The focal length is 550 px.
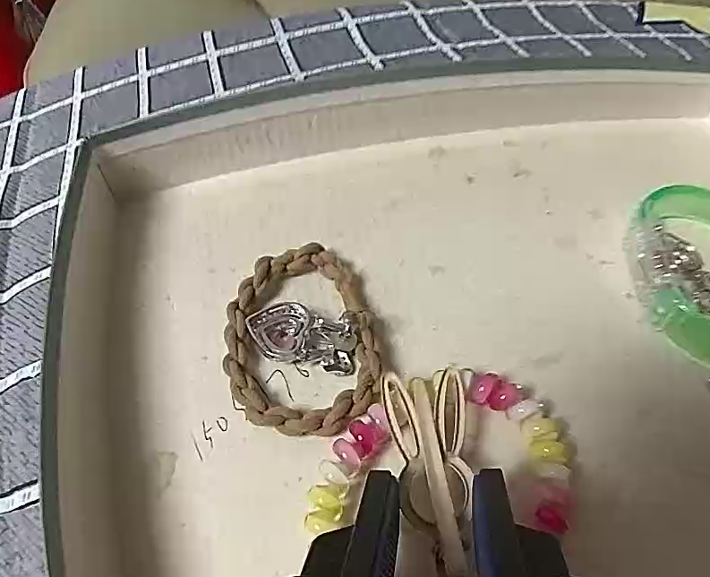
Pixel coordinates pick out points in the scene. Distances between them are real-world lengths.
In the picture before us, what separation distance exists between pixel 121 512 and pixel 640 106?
25.9 centimetres

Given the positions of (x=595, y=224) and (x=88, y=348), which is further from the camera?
(x=595, y=224)

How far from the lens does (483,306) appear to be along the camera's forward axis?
0.167m

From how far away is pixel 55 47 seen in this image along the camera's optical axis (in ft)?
1.481

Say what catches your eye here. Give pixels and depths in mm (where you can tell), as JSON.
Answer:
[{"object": "cream tray", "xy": [521, 163], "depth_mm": 208}, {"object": "braided rope bracelet", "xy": [288, 349]}, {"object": "beige bunny hair clip", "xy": [431, 450], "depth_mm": 133}]

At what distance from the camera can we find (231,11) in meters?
0.481

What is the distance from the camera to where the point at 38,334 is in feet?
0.575

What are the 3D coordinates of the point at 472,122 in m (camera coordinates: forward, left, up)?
(0.216, -0.046, 0.069)

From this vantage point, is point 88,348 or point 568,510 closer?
point 568,510

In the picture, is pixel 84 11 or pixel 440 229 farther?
pixel 84 11

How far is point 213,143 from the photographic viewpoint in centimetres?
19.9

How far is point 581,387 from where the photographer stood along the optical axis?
14.9 centimetres

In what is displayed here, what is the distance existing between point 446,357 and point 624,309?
0.063 m

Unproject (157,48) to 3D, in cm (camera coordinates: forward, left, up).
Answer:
(28.7, 11.8, 14.0)

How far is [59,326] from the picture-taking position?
13.9 centimetres

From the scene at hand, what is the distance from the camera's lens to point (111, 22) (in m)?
0.459

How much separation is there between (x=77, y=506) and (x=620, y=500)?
0.141 meters

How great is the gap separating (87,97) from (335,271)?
19.9 cm
